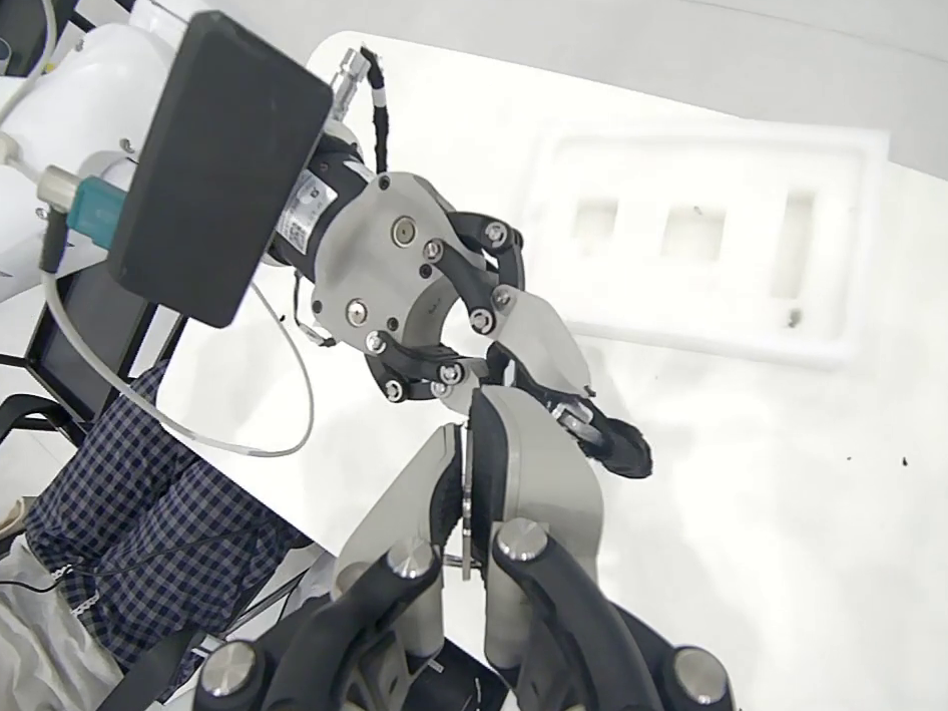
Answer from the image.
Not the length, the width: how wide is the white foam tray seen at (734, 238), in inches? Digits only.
8.3

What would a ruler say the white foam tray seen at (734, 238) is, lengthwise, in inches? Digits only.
12.2

